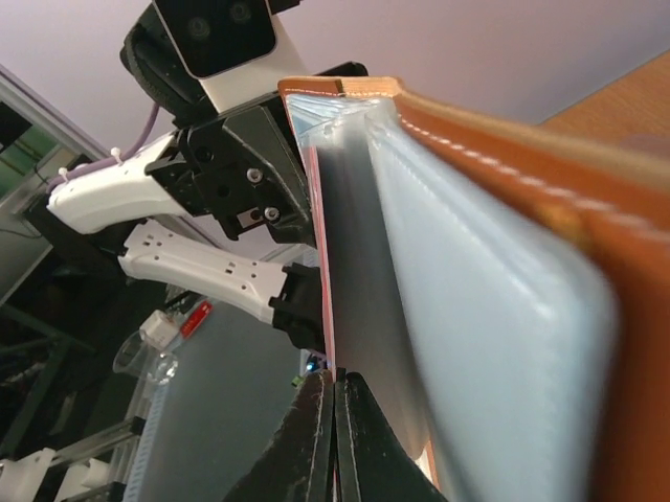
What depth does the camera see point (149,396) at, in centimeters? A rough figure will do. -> Approximately 82 cm.
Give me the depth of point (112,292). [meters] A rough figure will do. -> Roughly 3.70 m from the viewpoint.
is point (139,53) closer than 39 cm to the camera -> Yep.
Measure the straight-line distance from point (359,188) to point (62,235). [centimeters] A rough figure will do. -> That's roughly 45 cm.
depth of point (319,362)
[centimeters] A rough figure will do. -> 59 cm from the camera.
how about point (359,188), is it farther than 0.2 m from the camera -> Nope.
